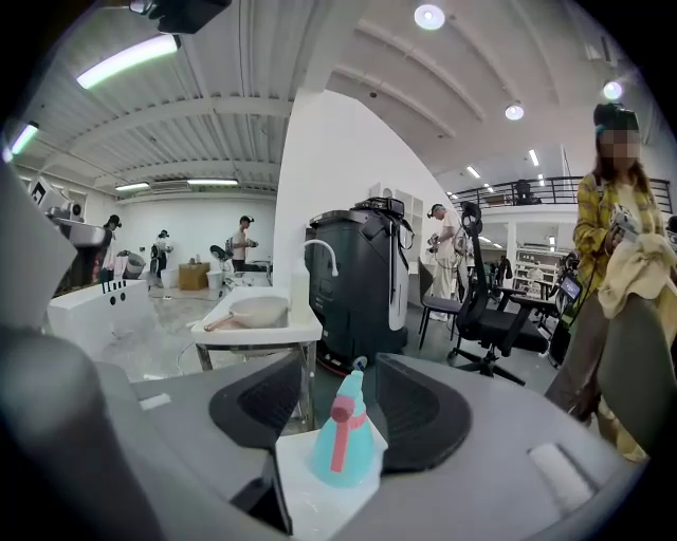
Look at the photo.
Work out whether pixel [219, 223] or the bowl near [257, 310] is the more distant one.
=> Pixel [219, 223].
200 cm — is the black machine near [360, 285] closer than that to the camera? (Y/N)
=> Y.
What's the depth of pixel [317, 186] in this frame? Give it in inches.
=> 75.4 in.
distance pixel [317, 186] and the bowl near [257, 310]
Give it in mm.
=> 1790 mm.
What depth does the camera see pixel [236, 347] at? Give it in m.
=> 0.484 m.
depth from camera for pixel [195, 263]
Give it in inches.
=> 127.1 in.
